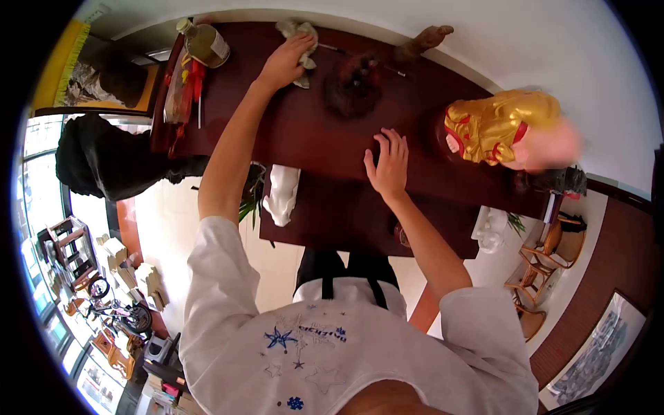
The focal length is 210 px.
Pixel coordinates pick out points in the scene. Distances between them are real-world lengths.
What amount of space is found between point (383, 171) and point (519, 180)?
516 mm

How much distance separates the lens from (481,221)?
3.003ft

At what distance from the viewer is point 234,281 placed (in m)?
0.225

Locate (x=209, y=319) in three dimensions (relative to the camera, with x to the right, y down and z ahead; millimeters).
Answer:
(-145, 130, 168)

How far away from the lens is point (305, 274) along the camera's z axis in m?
0.724

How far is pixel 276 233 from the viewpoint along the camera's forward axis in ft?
2.661

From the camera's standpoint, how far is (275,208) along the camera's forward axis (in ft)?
1.938

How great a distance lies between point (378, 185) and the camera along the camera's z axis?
50.1 centimetres

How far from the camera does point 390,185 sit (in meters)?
0.489

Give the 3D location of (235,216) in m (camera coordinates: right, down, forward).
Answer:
(-0.172, 0.028, 0.305)

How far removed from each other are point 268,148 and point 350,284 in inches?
18.63

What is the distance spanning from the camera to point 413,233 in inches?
17.12

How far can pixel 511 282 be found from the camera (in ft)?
6.798

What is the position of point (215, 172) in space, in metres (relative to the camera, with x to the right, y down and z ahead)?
(-0.208, -0.042, 0.298)

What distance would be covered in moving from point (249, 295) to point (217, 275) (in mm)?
58
